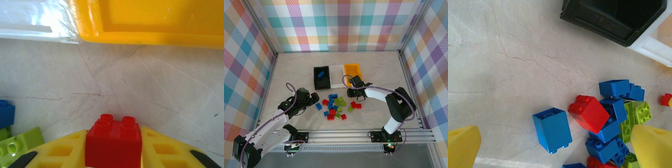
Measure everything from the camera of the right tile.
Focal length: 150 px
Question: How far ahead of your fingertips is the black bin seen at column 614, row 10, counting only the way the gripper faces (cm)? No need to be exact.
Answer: About 21 centimetres

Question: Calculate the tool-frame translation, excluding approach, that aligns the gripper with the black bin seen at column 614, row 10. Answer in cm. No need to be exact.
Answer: Right by 10 centimetres, up by 6 centimetres

